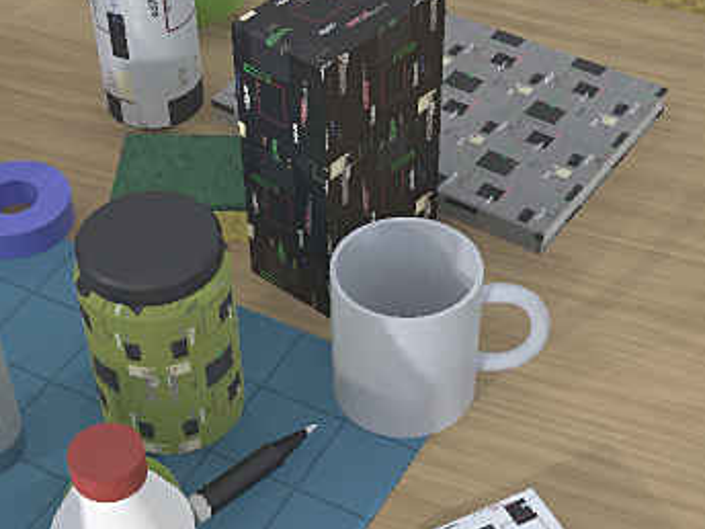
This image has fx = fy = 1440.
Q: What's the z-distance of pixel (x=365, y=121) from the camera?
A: 76.8 cm
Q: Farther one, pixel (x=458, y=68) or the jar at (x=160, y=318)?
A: pixel (x=458, y=68)
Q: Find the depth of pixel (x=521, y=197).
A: 88.6 cm
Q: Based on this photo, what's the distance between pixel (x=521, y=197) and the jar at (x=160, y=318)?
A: 28.8 cm
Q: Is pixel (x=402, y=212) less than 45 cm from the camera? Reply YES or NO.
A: NO
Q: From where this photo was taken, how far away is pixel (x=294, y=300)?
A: 84.7 cm
